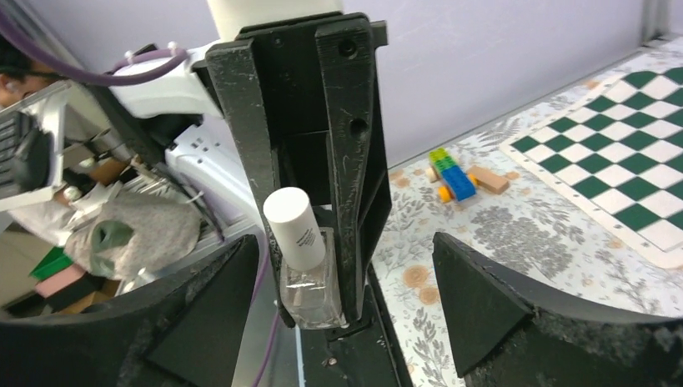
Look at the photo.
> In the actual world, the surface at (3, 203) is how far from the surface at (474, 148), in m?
I get 0.84m.
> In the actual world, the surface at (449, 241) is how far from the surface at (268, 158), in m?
I get 0.08m.
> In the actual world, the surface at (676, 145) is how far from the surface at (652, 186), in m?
I get 0.09m.
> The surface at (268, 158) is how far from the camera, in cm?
16cm.
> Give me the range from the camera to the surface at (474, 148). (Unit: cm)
The camera is 68cm from the surface at (474, 148).
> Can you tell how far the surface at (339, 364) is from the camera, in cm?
Its depth is about 48cm.
